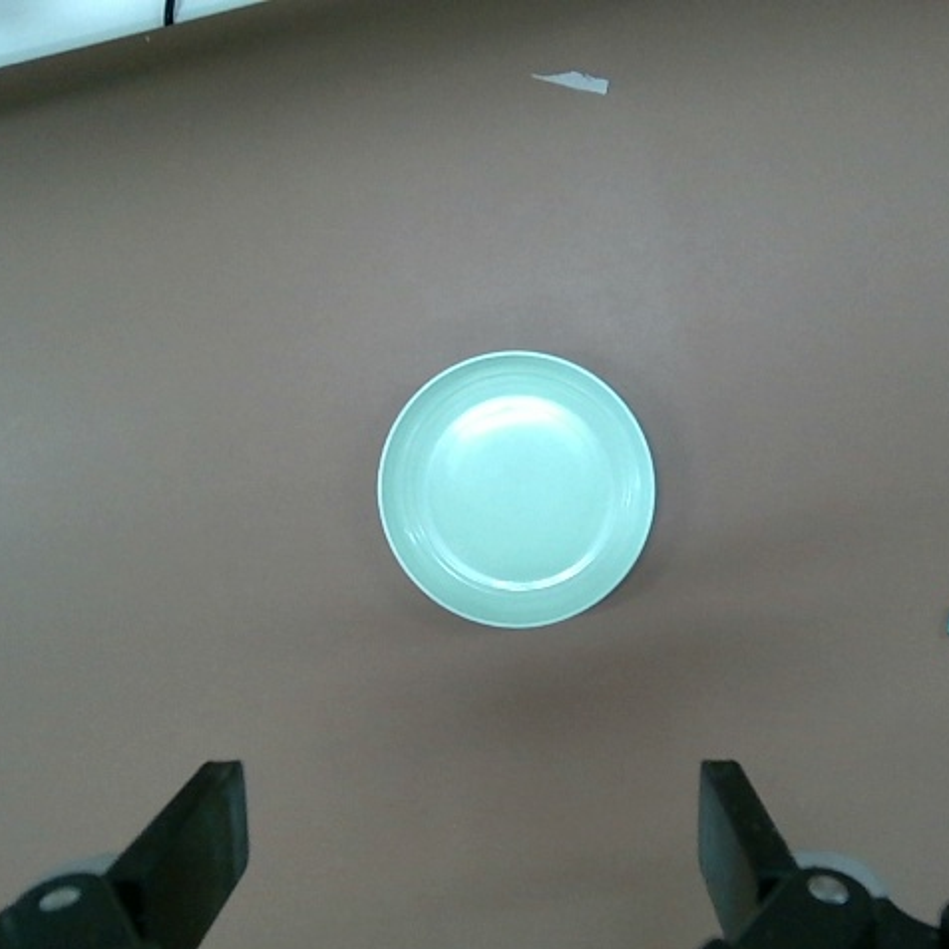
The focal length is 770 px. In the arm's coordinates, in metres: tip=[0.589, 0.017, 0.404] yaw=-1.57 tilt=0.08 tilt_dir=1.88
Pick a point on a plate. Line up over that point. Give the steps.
Plate: pixel (514, 486)
Where the gripper would land: (554, 507)
Offset right in the picture ≈ -0.030 m
Offset up in the picture ≈ 0.016 m
Picture right, in the arm's axes = (cos(yaw), sin(yaw)) = (cos(-1.57), sin(-1.57)) = (0.001, -1.000)
Picture up, in the arm's axes = (-sin(yaw), cos(yaw)) = (1.000, 0.001)
Move = offset right · picture right + offset up · picture up = -0.030 · (0.001, -1.000) + 0.016 · (1.000, 0.001) = (0.016, 0.030) m
Goal = tip + move = (0.589, 0.017) + (0.016, 0.030) = (0.605, 0.047) m
Length of the move = √(0.016² + 0.030²) = 0.034 m
Lined up to begin with (within 0.02 m)? 0.034 ≥ 0.02, so no
